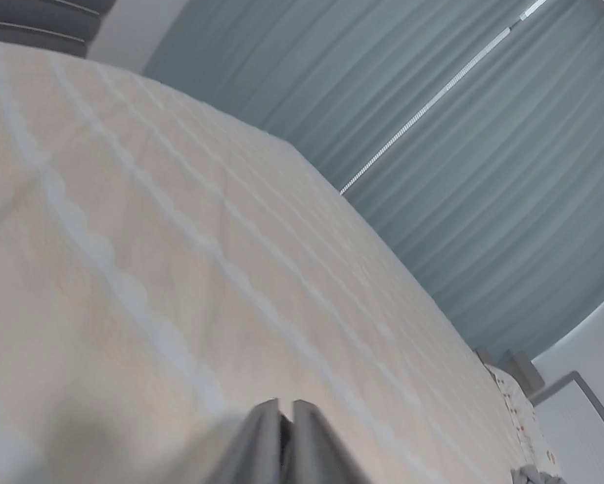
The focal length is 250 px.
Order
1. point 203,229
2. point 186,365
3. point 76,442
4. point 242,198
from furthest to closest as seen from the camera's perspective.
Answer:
point 242,198, point 203,229, point 186,365, point 76,442

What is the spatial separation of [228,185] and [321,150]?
114.7cm

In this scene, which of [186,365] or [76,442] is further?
[186,365]

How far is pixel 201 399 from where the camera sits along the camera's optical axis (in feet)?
0.31

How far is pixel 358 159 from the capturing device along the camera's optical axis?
4.285 ft

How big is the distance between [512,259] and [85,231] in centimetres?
174.5

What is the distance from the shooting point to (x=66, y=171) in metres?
0.12

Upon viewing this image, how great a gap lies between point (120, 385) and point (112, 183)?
13.5 centimetres

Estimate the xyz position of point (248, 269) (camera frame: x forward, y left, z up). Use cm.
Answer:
(19.5, 4.2, -2.1)

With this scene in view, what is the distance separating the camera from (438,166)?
1226 millimetres

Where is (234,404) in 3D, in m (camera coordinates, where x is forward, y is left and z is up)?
(0.104, 0.032, -0.078)

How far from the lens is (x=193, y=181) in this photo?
0.23 m

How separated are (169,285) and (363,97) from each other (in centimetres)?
139.6

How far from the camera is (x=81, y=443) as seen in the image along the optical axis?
48 mm

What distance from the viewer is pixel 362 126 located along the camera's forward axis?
1263 millimetres

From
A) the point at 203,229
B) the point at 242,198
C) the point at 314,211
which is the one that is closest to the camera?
the point at 203,229

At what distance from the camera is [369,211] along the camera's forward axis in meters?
1.35

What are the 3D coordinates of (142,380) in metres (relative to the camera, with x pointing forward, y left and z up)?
(0.081, 0.064, -0.055)

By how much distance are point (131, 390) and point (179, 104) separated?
18.58 inches

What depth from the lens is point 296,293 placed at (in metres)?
0.22

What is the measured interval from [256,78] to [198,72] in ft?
1.40

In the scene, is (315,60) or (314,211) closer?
(314,211)

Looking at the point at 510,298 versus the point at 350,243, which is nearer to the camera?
the point at 350,243
